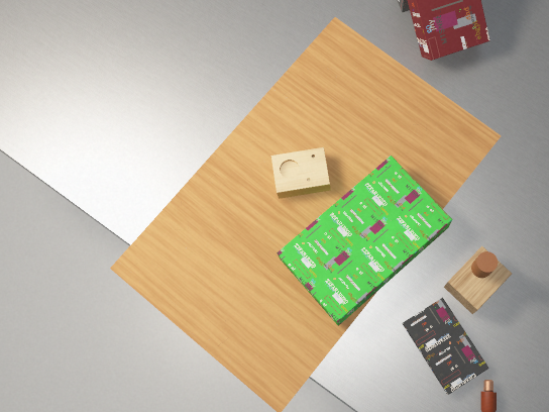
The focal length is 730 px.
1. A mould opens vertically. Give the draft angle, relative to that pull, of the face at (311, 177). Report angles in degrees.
88°.
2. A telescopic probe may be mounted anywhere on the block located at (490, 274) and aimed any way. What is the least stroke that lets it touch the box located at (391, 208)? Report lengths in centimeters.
4.7 centimeters.
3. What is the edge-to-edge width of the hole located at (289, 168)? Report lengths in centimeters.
2.5 centimeters.
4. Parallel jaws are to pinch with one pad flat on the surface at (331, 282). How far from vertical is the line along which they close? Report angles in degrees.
0°.
